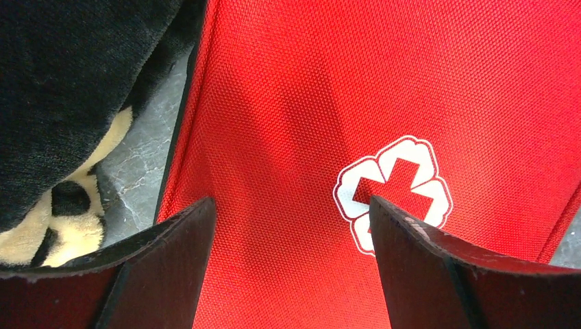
<question>Tell me the distance from the viewpoint to the spot at (491, 127).
(A) 15.3 cm (B) 25.9 cm</question>
<answer>(A)</answer>
<question>distance from camera to the spot at (51, 232)?
(A) 19.5 cm (B) 4.5 cm (C) 9.3 cm (D) 2.1 cm</question>
<answer>(A)</answer>
<question>Give me the range from the camera to the spot at (277, 102).
(A) 14.7 cm (B) 26.9 cm</question>
<answer>(A)</answer>
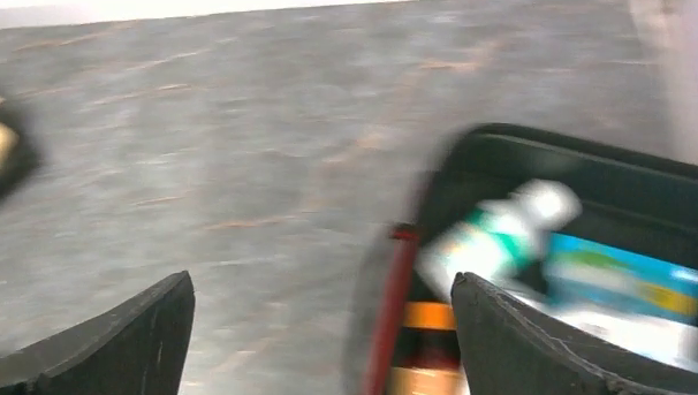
<question>Tell me the distance from the viewpoint to the spot at (205, 240).
(A) 223.3 cm (B) 122.4 cm (C) 36.8 cm (D) 67.1 cm</question>
<answer>(C)</answer>
<question>distance from camera to the spot at (483, 73)?
(A) 19.1 cm (B) 9.1 cm (C) 39.8 cm</question>
<answer>(C)</answer>
<question>Give me the range from the camera to the spot at (695, 270).
(A) 33.3 cm (B) 69.2 cm (C) 16.0 cm</question>
<answer>(A)</answer>
